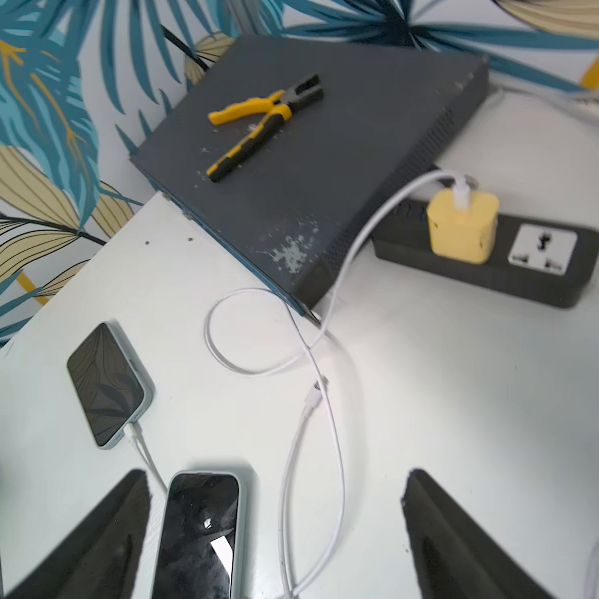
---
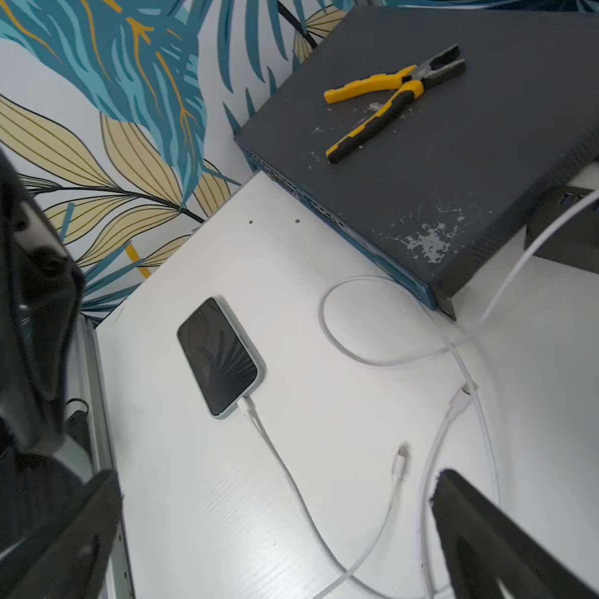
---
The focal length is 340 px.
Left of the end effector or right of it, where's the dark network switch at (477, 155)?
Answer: Right.
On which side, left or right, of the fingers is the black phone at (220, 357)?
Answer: Left.
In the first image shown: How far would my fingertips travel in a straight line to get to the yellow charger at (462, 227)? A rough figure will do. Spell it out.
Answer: Twenty-two centimetres.
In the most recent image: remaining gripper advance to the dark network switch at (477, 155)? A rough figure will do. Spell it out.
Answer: Twenty-seven centimetres.
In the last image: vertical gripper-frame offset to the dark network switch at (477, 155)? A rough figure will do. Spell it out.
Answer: Six centimetres up.
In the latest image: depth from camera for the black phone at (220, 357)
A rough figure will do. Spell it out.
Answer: Forty centimetres.
